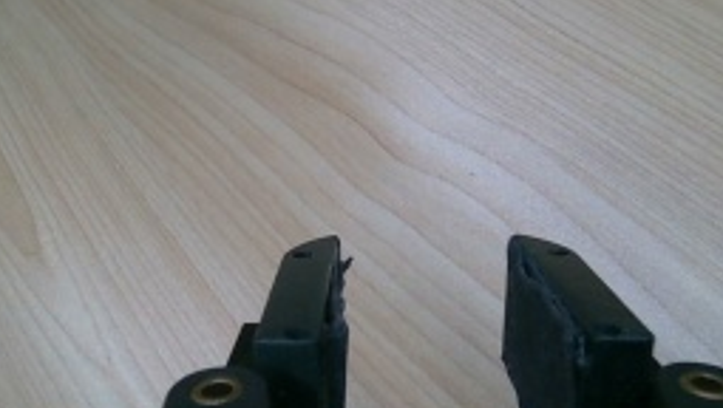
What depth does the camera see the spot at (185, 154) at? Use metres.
~0.209 metres
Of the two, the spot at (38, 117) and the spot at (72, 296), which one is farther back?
The spot at (38, 117)
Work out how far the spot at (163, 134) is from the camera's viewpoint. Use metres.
~0.215 metres
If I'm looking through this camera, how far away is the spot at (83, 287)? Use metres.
~0.191 metres
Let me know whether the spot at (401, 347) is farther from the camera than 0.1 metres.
Yes
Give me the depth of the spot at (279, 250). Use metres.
~0.186 metres
